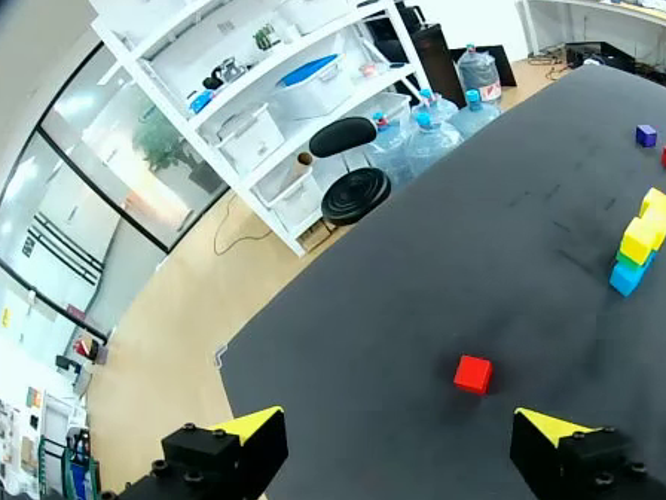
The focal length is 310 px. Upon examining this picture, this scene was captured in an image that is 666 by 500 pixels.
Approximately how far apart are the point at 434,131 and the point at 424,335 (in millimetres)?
1150

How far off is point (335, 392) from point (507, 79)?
2.438 m

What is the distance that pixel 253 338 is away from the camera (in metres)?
0.505

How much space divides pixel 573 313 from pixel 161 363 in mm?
2541

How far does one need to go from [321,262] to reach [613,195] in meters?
0.474

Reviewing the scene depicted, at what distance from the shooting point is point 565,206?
0.345 metres

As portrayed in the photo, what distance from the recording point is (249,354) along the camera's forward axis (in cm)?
48.9

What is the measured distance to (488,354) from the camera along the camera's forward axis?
0.292 metres

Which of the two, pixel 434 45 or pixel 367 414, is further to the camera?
pixel 434 45

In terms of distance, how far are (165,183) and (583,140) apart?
3330 mm

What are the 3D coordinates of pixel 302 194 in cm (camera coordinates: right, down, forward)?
(-16.7, -29.6, 164.8)

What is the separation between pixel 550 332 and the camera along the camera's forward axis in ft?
0.873

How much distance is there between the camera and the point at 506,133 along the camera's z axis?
49.9 cm

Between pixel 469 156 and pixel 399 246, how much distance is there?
22.0cm

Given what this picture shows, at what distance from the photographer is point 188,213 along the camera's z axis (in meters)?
3.179

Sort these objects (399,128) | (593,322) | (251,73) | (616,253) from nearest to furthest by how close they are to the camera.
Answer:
(593,322) → (616,253) → (251,73) → (399,128)

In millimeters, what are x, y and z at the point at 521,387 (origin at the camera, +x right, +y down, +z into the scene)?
(187, 137, 251)

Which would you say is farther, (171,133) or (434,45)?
(171,133)

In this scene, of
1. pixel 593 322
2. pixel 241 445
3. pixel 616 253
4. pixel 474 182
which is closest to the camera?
pixel 241 445

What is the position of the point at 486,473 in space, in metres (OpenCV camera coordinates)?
(0.140, 0.214, 0.217)

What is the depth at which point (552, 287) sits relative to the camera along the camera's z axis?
29.4 cm

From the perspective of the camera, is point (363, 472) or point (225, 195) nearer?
point (363, 472)

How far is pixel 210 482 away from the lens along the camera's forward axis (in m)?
0.058
